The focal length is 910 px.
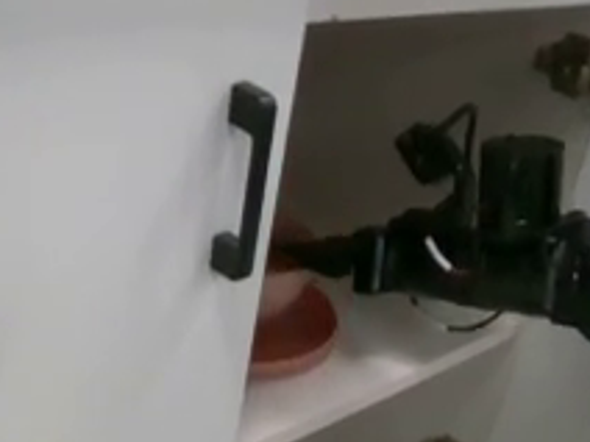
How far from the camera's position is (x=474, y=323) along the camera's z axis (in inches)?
31.92

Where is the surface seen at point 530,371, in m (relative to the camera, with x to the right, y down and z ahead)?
(0.217, 0.140, 0.847)

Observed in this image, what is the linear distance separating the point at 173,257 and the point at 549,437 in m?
0.54

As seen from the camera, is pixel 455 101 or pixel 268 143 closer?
pixel 268 143

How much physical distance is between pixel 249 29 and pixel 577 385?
53.6 centimetres

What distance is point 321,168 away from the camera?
97.9cm

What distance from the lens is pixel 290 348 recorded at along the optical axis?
69.4 centimetres

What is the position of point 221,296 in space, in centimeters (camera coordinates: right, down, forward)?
(-3.8, 4.0, 47.9)

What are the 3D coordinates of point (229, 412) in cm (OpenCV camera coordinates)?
(-3.8, 11.2, 52.3)

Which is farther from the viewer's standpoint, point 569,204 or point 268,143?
point 569,204

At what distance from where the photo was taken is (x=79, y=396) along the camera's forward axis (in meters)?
0.43

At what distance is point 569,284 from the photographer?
63.3 centimetres

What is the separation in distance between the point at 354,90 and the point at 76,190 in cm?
57.8

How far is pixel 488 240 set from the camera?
642mm

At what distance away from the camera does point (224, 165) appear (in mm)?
441

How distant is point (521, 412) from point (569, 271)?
0.28m

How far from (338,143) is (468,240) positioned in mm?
326

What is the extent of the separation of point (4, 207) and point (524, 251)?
39.1 cm

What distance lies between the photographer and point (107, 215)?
15.74 inches

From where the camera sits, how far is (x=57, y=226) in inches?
15.08
